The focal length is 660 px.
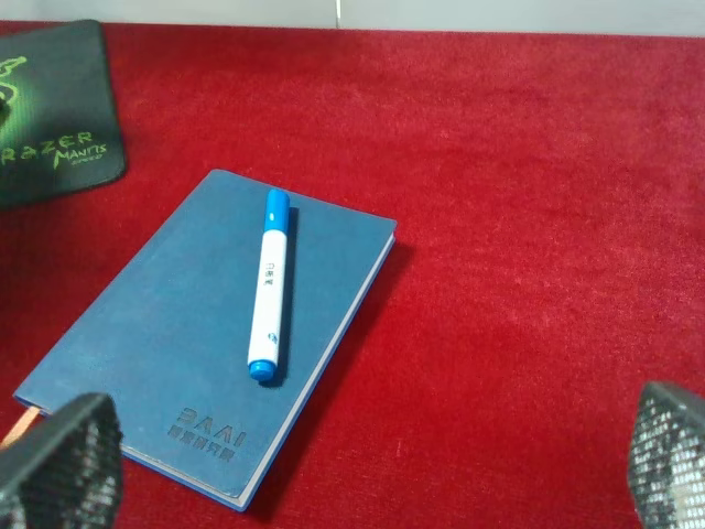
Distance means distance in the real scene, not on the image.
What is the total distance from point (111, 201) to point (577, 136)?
1.220 ft

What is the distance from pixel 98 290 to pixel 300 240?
5.58 inches

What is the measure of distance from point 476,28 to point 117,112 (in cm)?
34.0

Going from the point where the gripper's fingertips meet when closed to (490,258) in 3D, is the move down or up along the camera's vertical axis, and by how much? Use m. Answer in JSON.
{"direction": "up", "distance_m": 0.038}

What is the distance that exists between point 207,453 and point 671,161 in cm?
40.5

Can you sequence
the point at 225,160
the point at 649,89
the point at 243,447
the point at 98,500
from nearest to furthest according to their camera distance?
1. the point at 98,500
2. the point at 243,447
3. the point at 225,160
4. the point at 649,89

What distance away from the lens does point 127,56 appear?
2.070 ft

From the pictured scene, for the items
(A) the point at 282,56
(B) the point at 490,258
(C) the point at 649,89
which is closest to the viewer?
(B) the point at 490,258

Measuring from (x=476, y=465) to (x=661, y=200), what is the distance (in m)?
0.257

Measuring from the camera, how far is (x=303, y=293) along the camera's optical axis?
0.425m

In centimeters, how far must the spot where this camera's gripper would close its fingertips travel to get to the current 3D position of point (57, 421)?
5.3

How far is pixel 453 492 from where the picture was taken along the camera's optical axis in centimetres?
36.0

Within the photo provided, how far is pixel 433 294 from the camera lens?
0.444 m

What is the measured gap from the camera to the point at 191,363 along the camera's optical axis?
396mm

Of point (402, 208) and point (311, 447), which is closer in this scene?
point (311, 447)

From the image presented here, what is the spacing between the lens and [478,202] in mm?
498

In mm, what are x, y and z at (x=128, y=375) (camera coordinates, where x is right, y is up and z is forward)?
(-130, -62, 393)

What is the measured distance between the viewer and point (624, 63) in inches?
23.68

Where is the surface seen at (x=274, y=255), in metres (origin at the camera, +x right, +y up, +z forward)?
(-0.048, 0.009, 0.425)

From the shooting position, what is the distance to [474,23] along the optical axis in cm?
63.4

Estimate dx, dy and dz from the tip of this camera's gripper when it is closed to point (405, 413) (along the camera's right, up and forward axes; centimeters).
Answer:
(2.8, -5.4, 26.9)

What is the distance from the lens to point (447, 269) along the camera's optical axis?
0.457 m

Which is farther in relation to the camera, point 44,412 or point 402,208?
point 402,208

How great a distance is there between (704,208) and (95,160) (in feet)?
1.522

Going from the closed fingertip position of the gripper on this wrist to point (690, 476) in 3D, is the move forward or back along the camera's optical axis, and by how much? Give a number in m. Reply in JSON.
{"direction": "back", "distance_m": 0.019}

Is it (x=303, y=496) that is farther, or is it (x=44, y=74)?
(x=44, y=74)

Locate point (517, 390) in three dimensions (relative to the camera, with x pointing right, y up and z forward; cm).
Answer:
(10.0, -7.2, 39.7)
